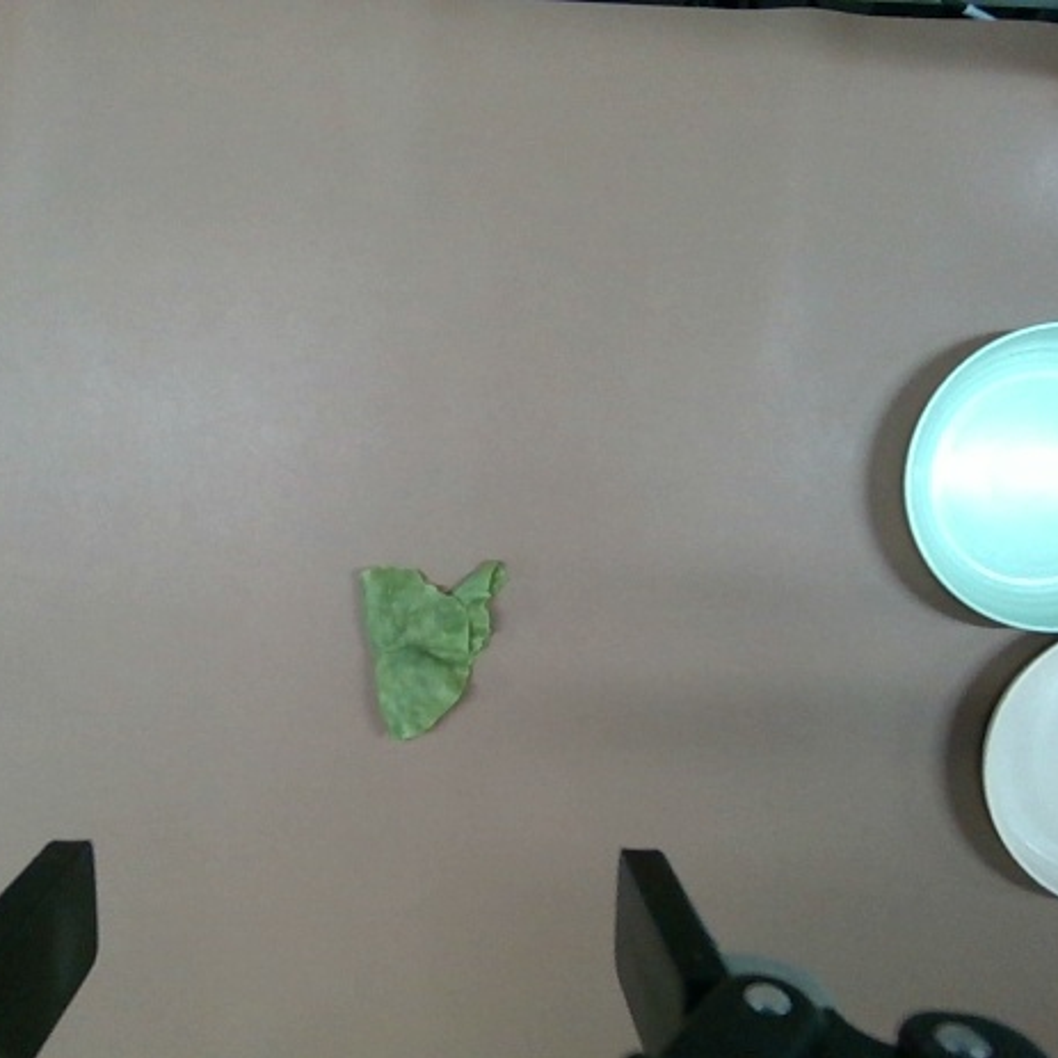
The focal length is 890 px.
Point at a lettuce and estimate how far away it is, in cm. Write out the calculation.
Position in the image: (426, 650)
Edges: (432, 584), (439, 721)
Size in pixels = √((439 - 432)² + (721 - 584)²) = 137 px
True size ≈ 9.4 cm
Distance from the camera = focal length × true size / size in pixels = 890 × 9.4 / 137 = 61.1 cm
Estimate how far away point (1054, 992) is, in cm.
61.4
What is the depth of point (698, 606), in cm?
60.5
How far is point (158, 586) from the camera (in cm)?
61.6
